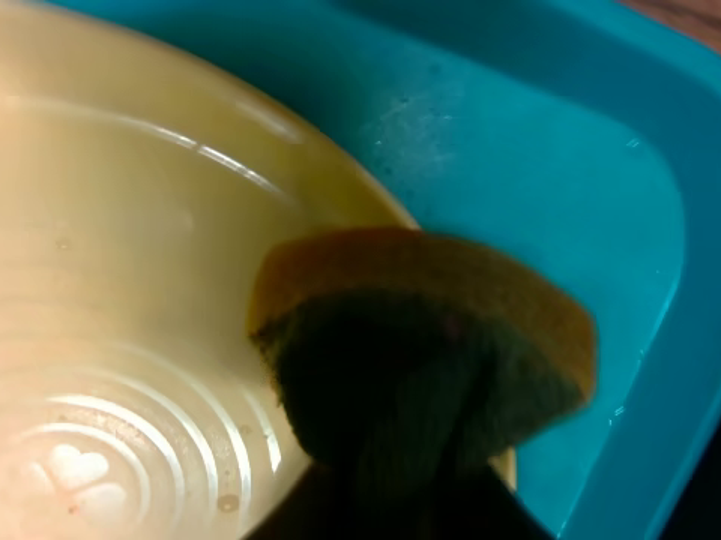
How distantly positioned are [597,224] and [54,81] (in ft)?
0.364

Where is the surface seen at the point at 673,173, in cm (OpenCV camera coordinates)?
(7.5, -2.3, 11.0)

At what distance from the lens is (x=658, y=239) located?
114 mm

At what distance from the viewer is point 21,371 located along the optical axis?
100mm

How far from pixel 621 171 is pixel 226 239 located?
0.287 feet

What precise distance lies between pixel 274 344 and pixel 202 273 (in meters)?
0.020

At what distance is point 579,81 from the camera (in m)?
0.102

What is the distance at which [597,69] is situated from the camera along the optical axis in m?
0.100

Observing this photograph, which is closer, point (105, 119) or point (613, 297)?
point (105, 119)

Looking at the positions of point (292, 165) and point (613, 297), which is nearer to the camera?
point (292, 165)

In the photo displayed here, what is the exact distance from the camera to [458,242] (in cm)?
10.8

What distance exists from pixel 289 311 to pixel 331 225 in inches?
0.78

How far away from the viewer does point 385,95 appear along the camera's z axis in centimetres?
9.9

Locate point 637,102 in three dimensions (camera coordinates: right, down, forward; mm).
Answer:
(62, -37, 103)

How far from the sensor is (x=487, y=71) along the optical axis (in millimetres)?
99

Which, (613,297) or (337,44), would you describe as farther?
(613,297)

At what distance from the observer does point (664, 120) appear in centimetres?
10.4

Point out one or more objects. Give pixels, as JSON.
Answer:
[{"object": "yellow-and-green sponge", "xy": [419, 360]}]
